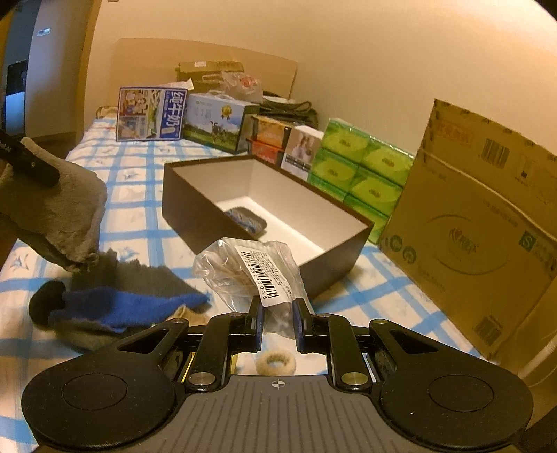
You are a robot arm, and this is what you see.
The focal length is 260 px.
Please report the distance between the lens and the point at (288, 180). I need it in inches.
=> I'd estimate 22 inches.
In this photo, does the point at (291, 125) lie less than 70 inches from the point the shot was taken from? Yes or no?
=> yes
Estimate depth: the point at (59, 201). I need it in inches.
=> I'd say 8 inches.
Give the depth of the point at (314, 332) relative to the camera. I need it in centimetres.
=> That's 9 centimetres.
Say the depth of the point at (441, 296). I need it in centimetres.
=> 47 centimetres.
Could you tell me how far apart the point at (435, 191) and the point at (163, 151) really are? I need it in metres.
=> They're about 0.85 metres apart.
